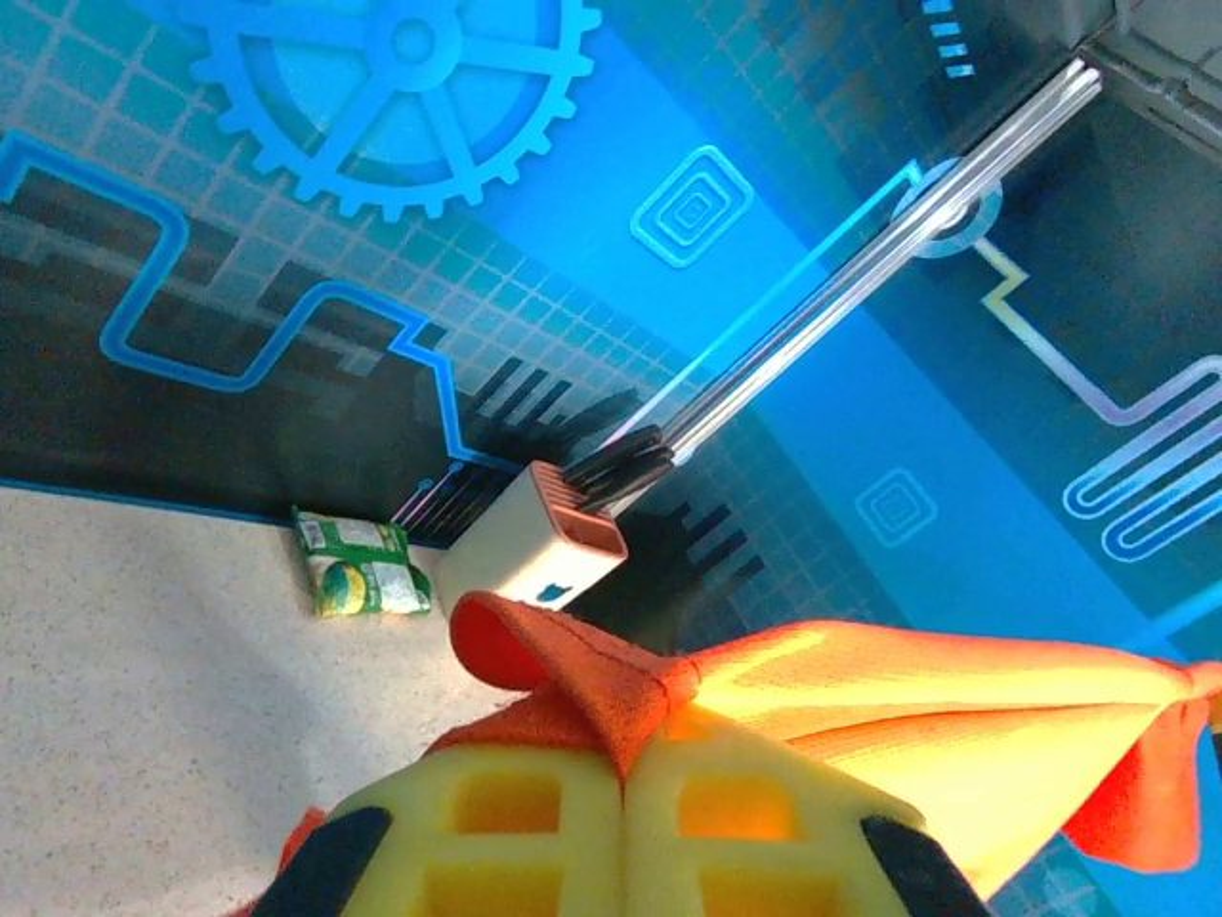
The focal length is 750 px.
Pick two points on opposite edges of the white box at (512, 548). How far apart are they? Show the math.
Real span ≈ 14.9 cm
Endpoints: (480, 517), (569, 601)
Apparent span = √((569 − 480)² + (601 − 517)²) = 122 px
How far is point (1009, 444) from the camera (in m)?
0.803
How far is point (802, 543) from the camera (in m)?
0.918
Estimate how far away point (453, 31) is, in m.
0.523
